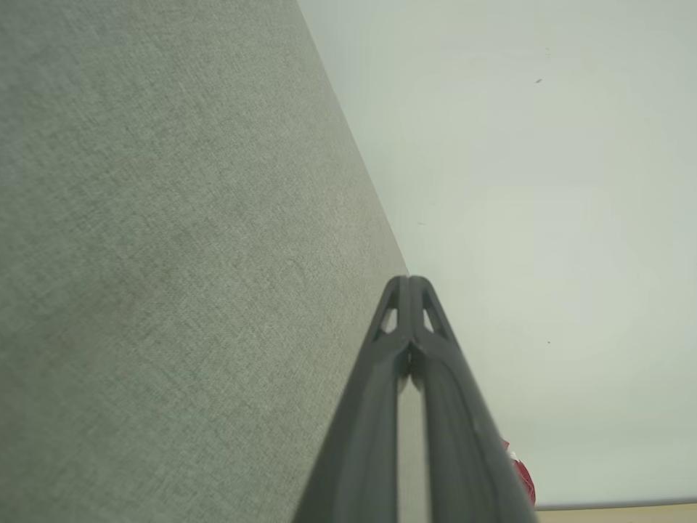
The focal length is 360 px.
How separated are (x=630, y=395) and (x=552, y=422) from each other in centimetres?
20.5

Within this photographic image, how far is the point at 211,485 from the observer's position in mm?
159

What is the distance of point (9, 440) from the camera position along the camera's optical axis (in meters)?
0.109

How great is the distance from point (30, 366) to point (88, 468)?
4.0 centimetres

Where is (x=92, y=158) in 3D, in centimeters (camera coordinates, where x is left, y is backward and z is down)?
(9.8, -14.8, -3.9)

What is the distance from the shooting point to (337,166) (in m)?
0.356

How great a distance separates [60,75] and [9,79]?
18mm

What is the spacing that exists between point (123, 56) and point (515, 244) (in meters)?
0.635

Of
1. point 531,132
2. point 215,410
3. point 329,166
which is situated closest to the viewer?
point 215,410

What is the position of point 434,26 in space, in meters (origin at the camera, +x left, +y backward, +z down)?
(-0.124, -0.504, -0.338)

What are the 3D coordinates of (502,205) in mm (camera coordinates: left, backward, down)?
(-277, -613, -102)

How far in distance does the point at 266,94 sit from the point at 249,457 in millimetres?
237

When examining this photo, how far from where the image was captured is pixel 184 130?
7.46 inches

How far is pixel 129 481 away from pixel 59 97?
0.143 metres

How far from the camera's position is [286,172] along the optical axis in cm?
26.2

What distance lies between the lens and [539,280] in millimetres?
669

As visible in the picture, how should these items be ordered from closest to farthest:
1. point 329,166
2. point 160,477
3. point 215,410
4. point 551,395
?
point 160,477 → point 215,410 → point 329,166 → point 551,395

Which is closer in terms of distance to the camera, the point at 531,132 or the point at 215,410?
the point at 215,410

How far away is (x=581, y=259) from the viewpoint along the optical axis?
0.630m

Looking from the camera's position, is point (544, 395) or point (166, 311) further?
point (544, 395)

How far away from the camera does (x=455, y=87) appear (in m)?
0.537

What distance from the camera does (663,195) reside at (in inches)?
21.09
